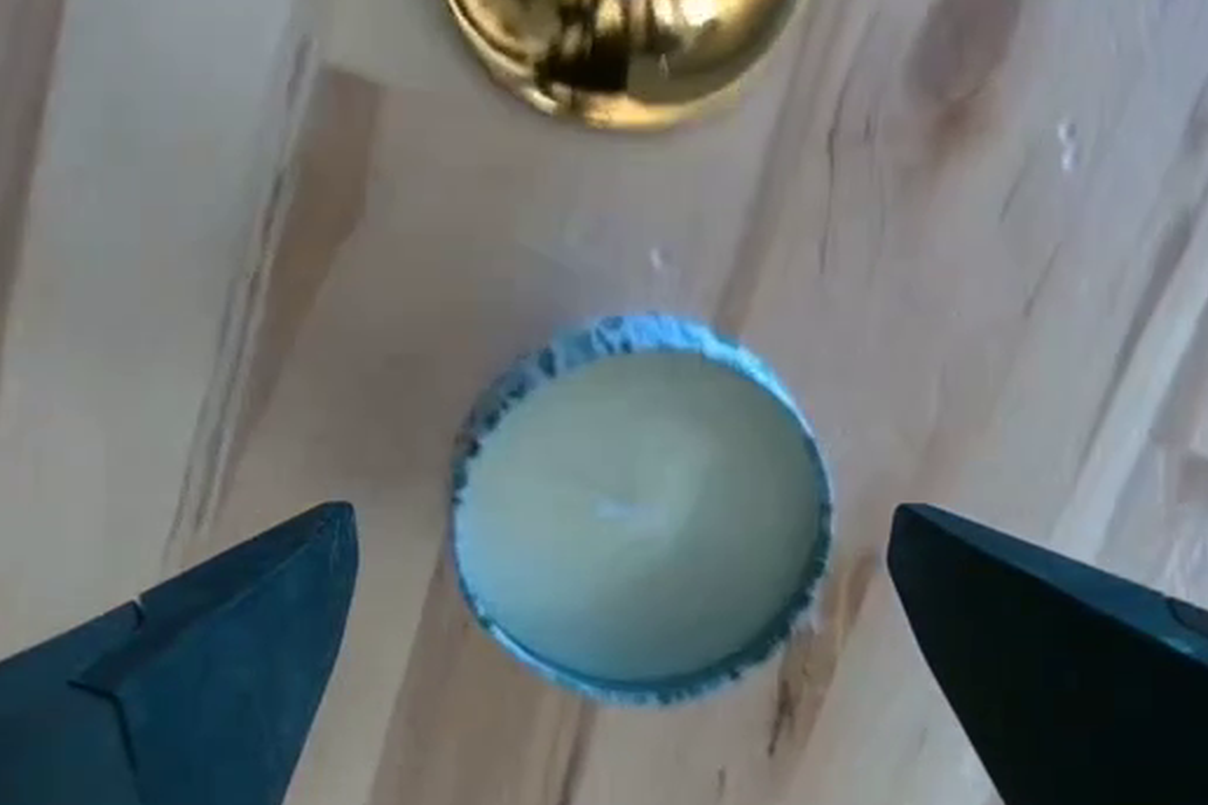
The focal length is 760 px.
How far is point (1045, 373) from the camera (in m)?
0.153
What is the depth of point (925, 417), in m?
0.154
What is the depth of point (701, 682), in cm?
12.4
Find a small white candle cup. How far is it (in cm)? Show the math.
Position in the image: (642, 506)
Edges: (642, 317), (642, 703)
Size in pixels = 703 − 317 = 386 px
Physical size ≈ 6.2 cm
Depth = focal length × physical size / size in pixels = 760 × 6.2 / 386 = 12.2 cm
